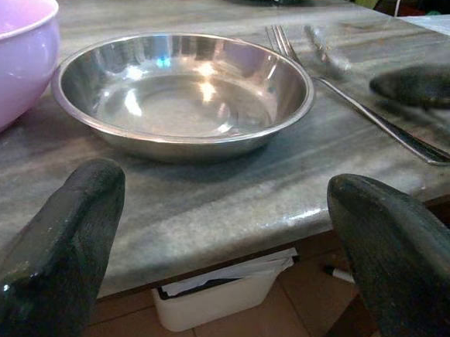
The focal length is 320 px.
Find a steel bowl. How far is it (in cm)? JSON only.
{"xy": [170, 97], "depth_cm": 22.6}
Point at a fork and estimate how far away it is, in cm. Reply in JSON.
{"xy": [427, 151], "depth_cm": 19.5}
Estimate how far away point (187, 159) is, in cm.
16.4
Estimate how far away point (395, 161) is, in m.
0.187
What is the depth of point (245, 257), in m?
0.146
